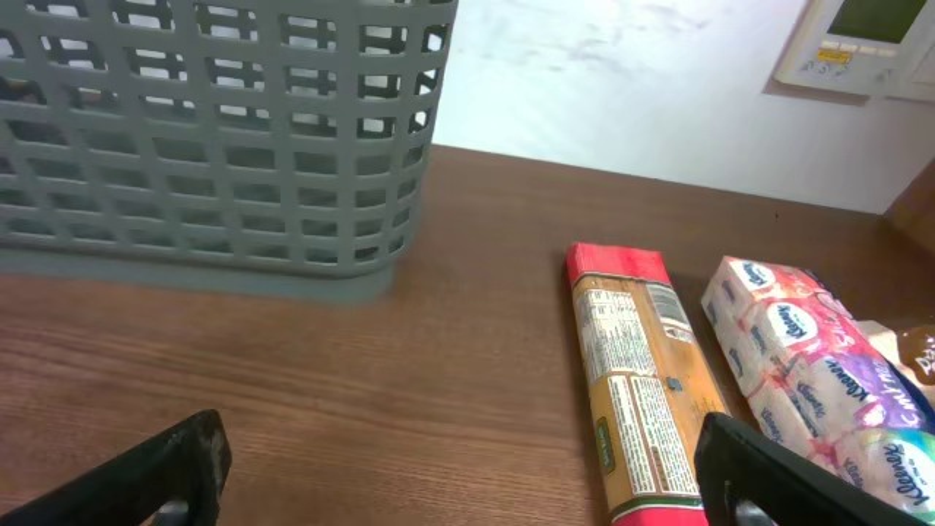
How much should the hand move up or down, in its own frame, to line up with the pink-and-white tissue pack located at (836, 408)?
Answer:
down by 0.112 meters
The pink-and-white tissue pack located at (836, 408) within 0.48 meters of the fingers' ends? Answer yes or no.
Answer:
yes
